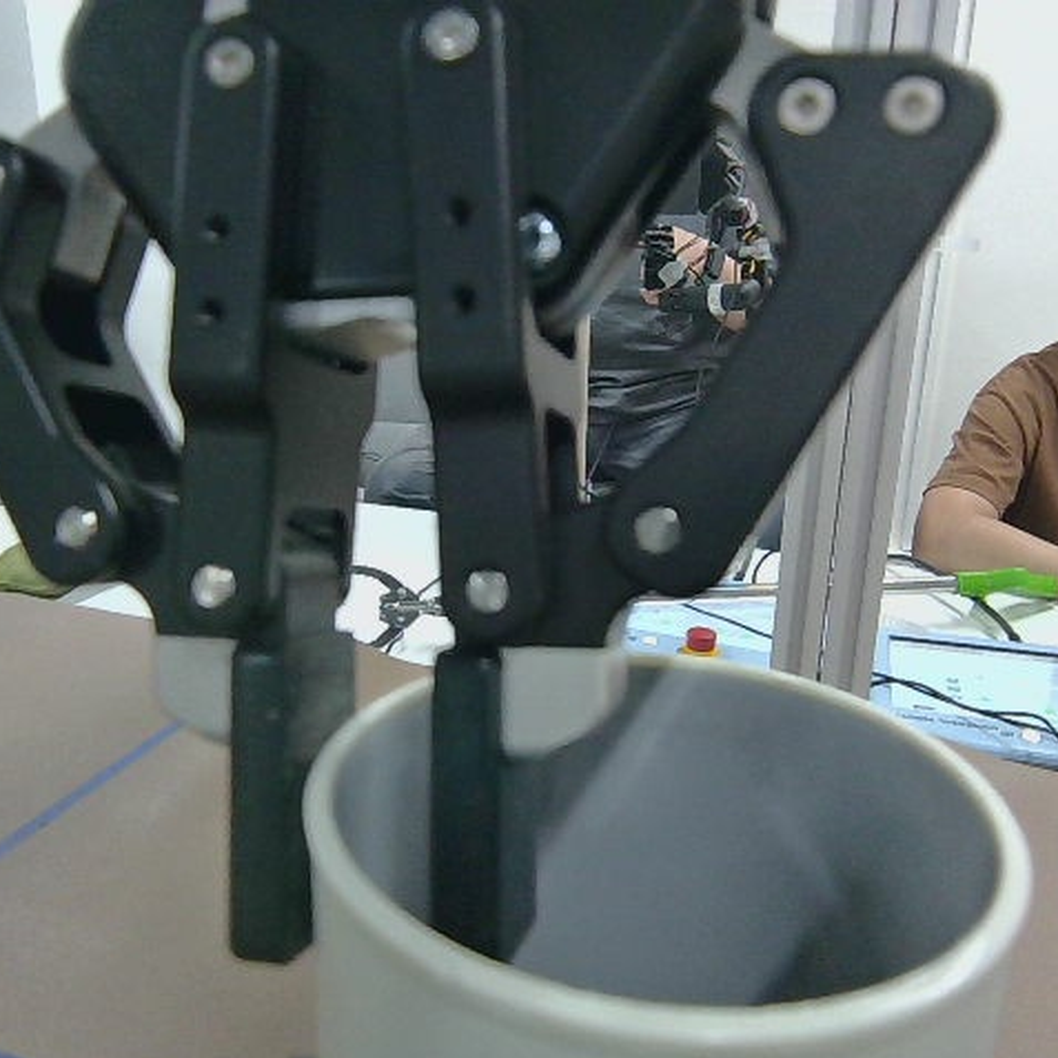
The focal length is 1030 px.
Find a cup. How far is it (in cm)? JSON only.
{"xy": [781, 881], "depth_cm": 15.3}
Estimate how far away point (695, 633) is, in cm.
97.6
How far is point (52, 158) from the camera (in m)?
0.126
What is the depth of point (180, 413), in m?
0.122
